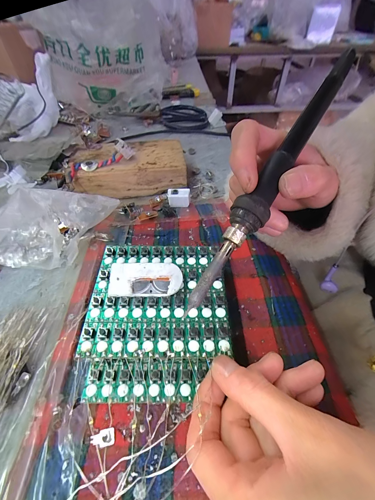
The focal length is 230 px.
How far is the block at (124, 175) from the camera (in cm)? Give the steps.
Edge pixels: (72, 180), (187, 172)
Real size ≈ 15.5 cm
Size in the image = √((187 - 72)² + (180 - 172)²) = 115 px
Distance = focal length × real size / size in the image = 230 × 15.5 / 115 = 31.0 cm
